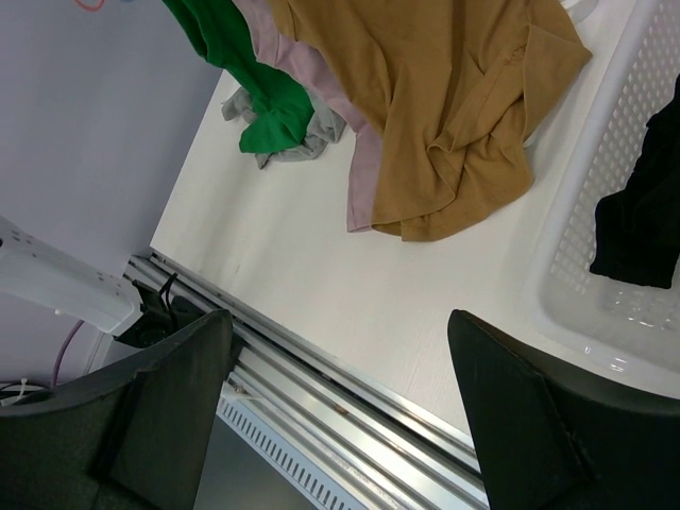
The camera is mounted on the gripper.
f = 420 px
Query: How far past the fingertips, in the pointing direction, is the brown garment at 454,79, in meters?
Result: Something like 0.388 meters.
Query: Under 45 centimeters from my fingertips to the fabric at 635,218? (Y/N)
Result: Y
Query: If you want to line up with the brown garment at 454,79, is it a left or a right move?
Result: Right, I think.
